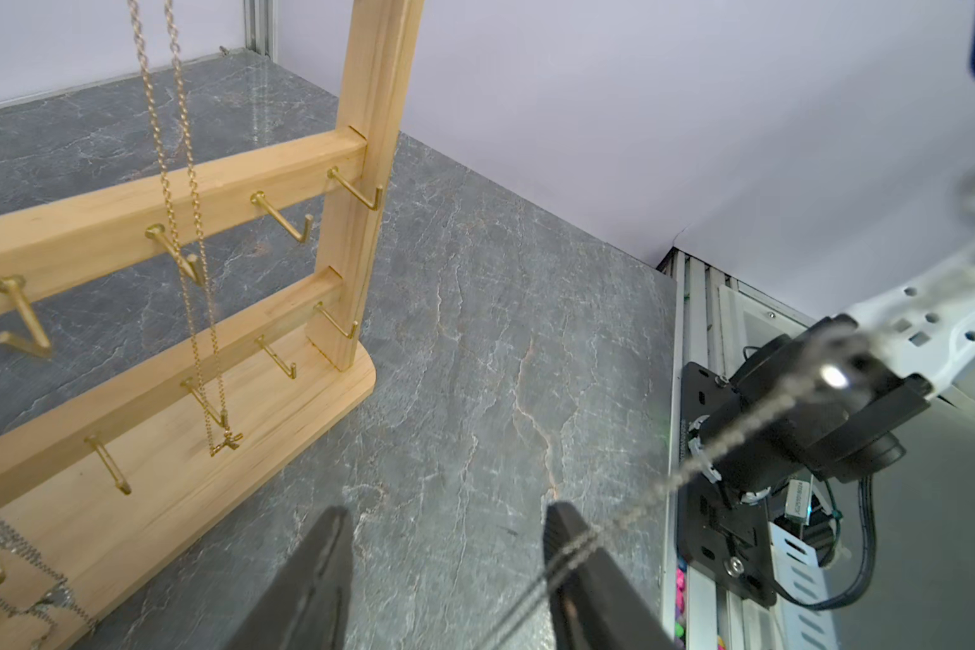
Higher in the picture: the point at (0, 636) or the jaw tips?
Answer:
The jaw tips.
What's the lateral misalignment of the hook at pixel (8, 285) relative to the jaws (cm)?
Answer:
Left 12.8 centimetres.
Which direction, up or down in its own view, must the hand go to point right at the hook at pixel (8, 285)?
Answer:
Up.
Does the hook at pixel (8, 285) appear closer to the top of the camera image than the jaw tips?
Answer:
Yes.
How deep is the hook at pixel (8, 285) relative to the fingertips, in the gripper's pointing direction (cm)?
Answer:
5.0 centimetres.
